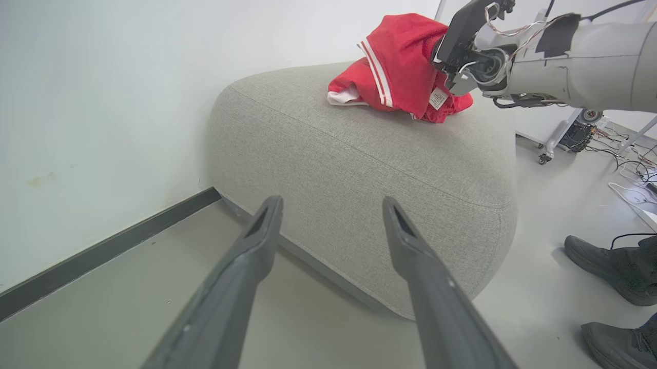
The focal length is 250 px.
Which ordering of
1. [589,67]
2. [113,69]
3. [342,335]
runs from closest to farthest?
[589,67] → [113,69] → [342,335]

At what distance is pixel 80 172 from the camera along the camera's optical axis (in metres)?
0.36

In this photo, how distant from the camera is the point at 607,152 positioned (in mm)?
1896

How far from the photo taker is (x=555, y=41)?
9.95 inches

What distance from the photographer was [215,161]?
1.598 feet

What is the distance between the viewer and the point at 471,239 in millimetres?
324

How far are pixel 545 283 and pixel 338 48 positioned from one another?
3.012 ft

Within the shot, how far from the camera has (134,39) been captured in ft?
1.13

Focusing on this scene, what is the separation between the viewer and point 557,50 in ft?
0.83

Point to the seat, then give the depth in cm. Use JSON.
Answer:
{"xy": [359, 153], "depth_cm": 35.5}

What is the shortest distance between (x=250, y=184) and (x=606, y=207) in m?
1.61

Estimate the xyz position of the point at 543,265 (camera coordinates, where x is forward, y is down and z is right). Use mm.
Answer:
(717, 211, 636)

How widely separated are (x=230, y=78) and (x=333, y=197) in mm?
356

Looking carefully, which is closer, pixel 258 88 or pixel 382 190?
pixel 382 190

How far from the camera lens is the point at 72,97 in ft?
1.03

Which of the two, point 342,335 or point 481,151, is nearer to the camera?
point 481,151

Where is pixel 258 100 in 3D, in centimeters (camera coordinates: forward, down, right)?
(41.4, -16.0, -12.0)

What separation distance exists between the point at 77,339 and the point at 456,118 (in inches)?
29.36
